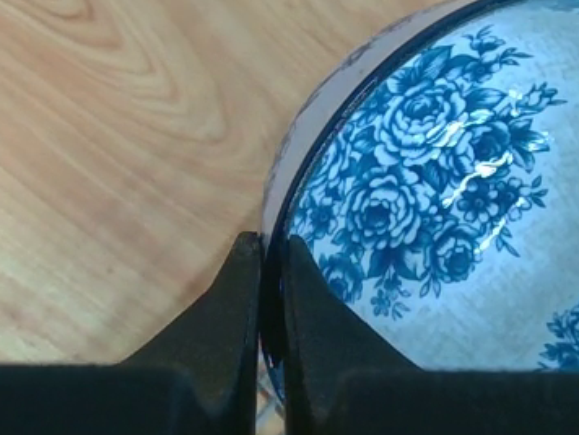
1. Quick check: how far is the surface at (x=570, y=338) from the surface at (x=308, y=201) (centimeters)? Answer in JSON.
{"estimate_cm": 8.1}
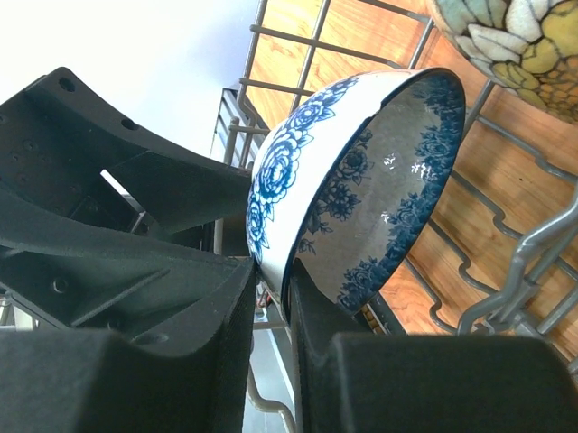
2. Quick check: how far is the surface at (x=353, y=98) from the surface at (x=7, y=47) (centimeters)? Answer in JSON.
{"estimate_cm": 57.0}
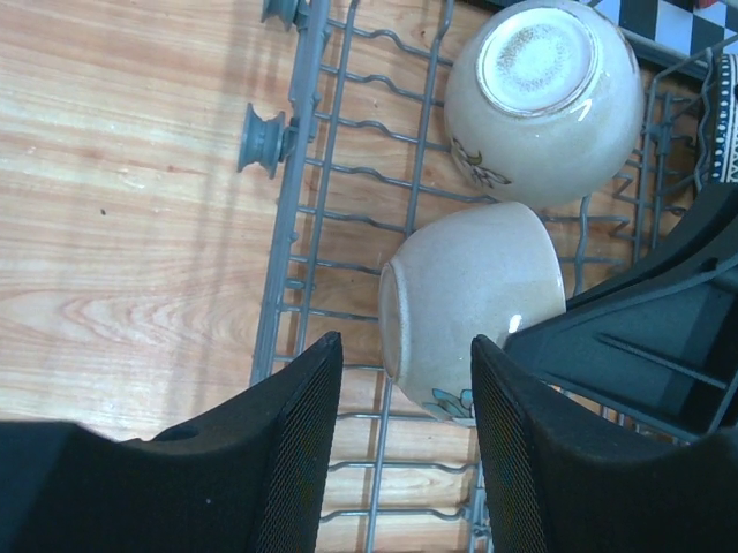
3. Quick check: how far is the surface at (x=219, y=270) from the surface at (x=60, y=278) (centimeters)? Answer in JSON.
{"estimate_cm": 7.8}
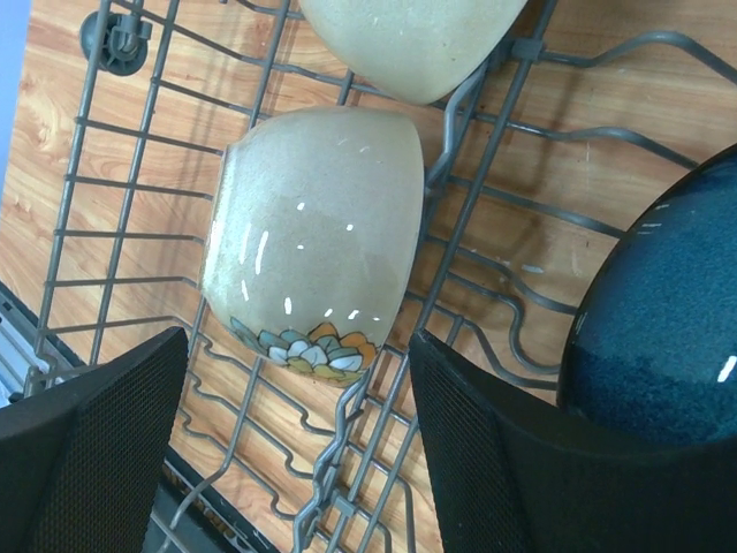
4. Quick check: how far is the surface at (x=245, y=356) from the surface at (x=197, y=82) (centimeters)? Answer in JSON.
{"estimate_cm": 18.7}
